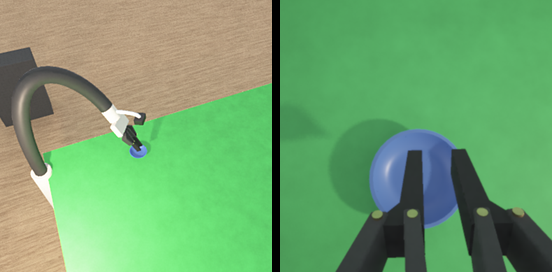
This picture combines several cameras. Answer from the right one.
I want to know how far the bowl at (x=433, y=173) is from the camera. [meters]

roughly 0.204 m

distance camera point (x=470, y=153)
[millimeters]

roughly 214 mm

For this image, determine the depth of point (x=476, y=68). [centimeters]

roughly 22.9 cm

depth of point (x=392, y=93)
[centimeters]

roughly 21.7 cm

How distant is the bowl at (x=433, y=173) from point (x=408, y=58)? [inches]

roughly 4.6 in

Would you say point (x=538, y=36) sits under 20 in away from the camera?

yes

